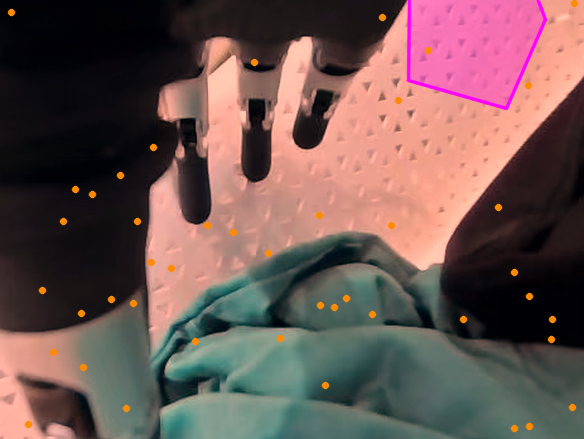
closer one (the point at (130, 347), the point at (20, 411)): the point at (130, 347)
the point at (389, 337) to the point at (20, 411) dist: 0.13 m
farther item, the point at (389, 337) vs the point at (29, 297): the point at (389, 337)
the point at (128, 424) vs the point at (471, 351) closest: the point at (128, 424)
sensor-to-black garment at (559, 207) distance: 0.13 m
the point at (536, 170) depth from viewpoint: 0.14 m
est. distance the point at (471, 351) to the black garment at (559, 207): 0.06 m
